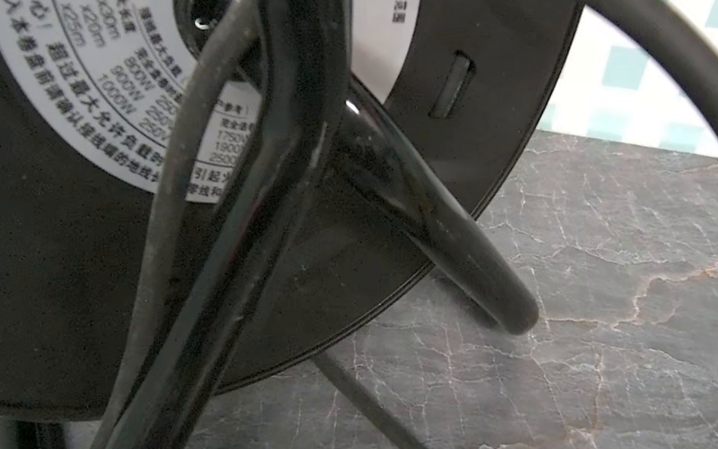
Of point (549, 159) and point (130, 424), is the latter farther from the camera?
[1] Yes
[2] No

2

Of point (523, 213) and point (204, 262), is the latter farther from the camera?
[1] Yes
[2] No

2

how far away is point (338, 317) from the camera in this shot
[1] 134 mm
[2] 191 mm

2

